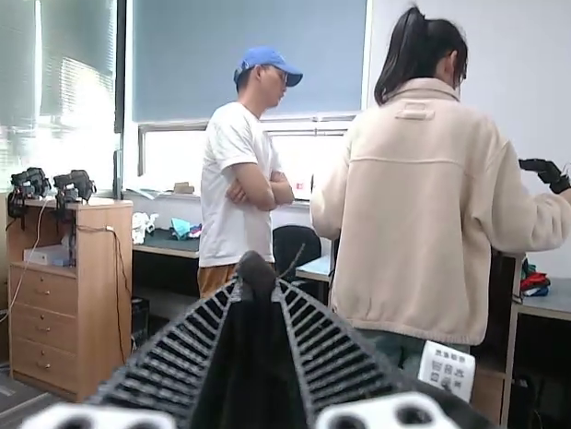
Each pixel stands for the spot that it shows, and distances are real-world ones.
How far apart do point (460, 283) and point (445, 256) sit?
0.070 m

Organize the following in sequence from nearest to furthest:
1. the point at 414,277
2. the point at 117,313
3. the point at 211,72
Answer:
the point at 414,277, the point at 117,313, the point at 211,72

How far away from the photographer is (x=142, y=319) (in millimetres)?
2411

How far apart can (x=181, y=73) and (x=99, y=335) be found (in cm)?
177.3

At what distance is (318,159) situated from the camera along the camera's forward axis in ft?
8.183

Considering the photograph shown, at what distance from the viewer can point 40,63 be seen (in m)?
2.371

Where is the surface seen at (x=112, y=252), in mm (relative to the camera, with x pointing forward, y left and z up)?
(2032, 840, -184)

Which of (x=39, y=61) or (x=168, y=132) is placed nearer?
(x=39, y=61)

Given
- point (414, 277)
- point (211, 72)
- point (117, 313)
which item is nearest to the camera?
point (414, 277)

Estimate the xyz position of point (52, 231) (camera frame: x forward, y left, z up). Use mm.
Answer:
(2182, 1221, -87)

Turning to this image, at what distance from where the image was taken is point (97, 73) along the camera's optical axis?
2670 mm

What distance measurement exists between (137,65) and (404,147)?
8.501 ft

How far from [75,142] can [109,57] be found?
615 millimetres

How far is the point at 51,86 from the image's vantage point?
95.78 inches

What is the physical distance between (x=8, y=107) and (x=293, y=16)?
5.520 feet

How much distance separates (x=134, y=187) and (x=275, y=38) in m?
1.428

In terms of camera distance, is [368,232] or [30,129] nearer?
[368,232]

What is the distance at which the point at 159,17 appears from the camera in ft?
9.558

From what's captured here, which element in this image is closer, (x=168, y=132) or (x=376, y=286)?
(x=376, y=286)

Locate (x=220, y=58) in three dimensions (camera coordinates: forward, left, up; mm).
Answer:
(2737, 425, 1017)

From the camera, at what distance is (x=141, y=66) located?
9.834ft

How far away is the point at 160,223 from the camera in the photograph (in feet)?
9.629

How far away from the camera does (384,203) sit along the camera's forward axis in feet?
3.336
